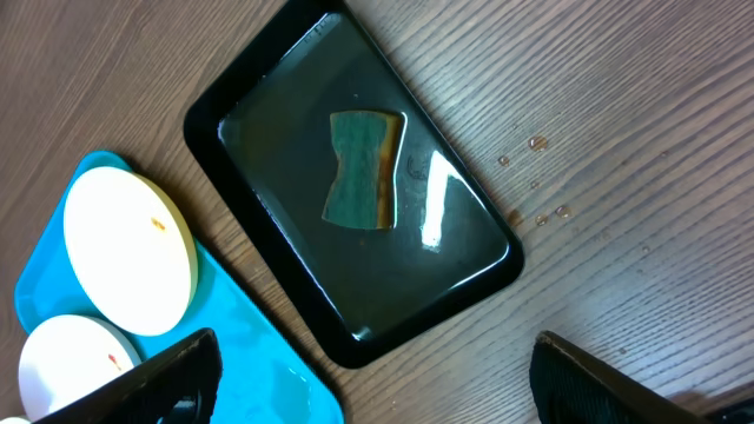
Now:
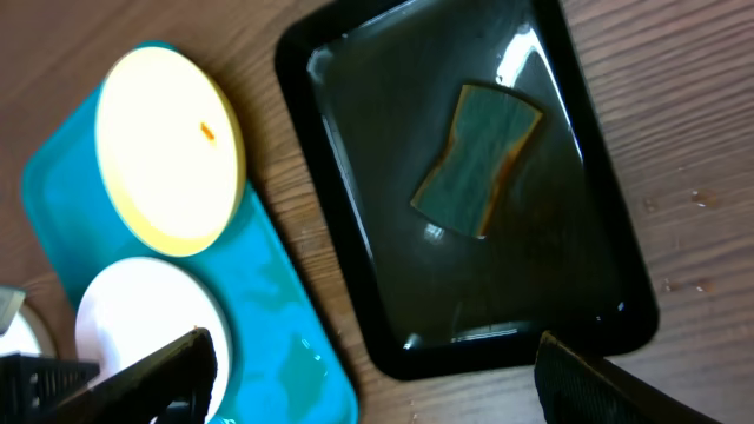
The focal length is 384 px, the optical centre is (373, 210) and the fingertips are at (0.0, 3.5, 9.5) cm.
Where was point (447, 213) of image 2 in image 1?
[348, 216]
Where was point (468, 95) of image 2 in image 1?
[334, 121]
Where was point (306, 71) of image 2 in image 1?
[218, 139]
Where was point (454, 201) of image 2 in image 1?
[350, 205]
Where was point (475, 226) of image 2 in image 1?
[374, 220]
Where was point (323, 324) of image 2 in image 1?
[292, 344]
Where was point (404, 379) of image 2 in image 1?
[362, 366]
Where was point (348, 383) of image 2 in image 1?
[328, 391]
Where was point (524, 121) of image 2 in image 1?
[379, 127]
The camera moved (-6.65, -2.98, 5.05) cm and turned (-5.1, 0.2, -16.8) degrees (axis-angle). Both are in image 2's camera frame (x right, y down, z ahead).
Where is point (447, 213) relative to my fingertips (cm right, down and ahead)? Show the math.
Same point in image 1: (348, 216)
Lens distortion: small
With the camera's turn undone = (348, 216) rotated by (5.1, -0.2, 16.8) degrees = (351, 175)
Shift in x = 351 - 447 = -96 px
Pixels from centre = 351 - 373 = -22 px
Depth = (focal length · move right - pixels from centre · move ahead) / shift = (384 · (-6.65) - (-22) · 5.05) / (-96) = (-2553.6 - (-111.1)) / (-96) = -2442.5 / (-96) = 25.4 cm
Right of the camera = (x - centre x) · depth / focal length = (447 - 373) · 25.4 / 384 = 4.9 cm
Down from the camera = (y - centre y) · depth / focal length = (213 - 210) · 25.4 / 384 = 0.2 cm
Offset = (right, down, depth) - fingertips = (4.9, 0.2, 25.4) - (0.0, 3.5, 9.5) = (4.9, -3.3, 15.9) cm
If I closed now, would that point be between the fingertips? no
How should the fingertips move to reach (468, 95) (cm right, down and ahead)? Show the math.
Same point in image 1: (334, 121)
Lens distortion: small
With the camera's turn undone = (334, 121) rotated by (5.1, -0.2, 16.8) degrees = (365, 77)
Shift in x = 365 - 468 = -103 px
Pixels from centre = 365 - 373 = -8 px
Depth = (focal length · move right - pixels from centre · move ahead) / shift = (384 · (-6.65) - (-8) · 5.05) / (-103) = (-2553.6 - (-40.4)) / (-103) = -2513.2 / (-103) = 24.4 cm
Right of the camera = (x - centre x) · depth / focal length = (468 - 373) · 24.4 / 384 = 6.0 cm
Down from the camera = (y - centre y) · depth / focal length = (95 - 210) · 24.4 / 384 = -7.3 cm
Offset = (right, down, depth) - fingertips = (6.0, -7.3, 24.4) - (0.0, 3.5, 9.5) = (6.0, -10.8, 14.9) cm
If I closed now, would that point be between the fingertips? no
